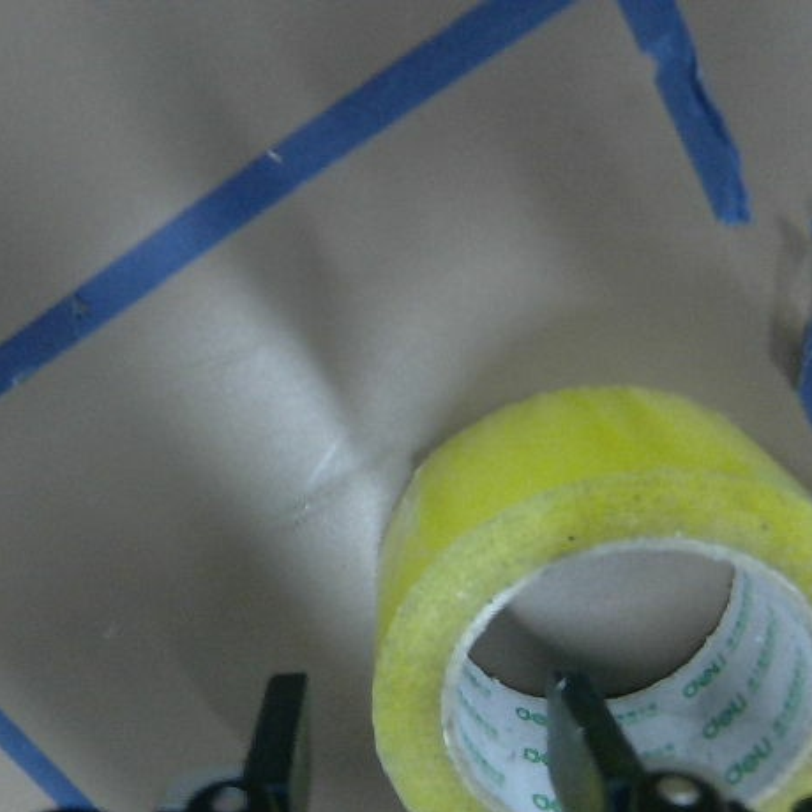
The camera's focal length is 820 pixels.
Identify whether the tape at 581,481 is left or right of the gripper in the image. Right.
